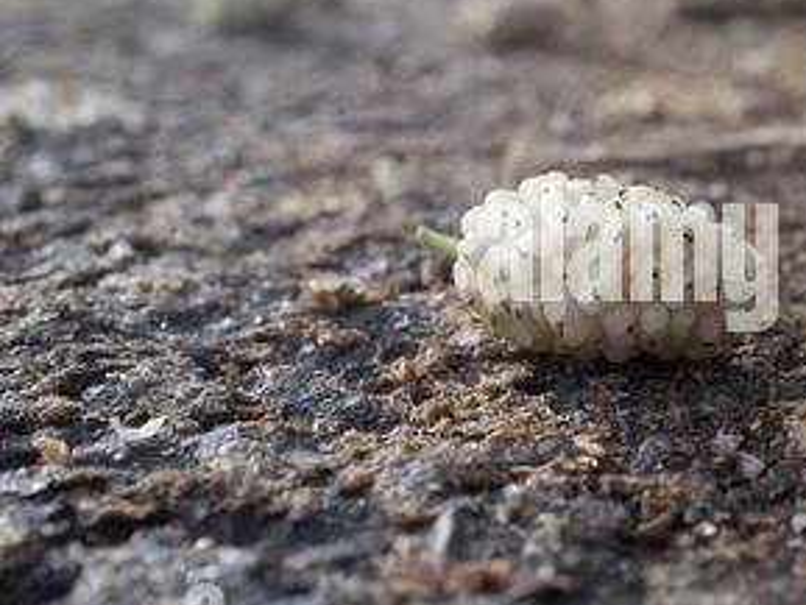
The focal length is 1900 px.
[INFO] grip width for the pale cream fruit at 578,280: 1.3 cm.
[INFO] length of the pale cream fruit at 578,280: 2.5 cm.
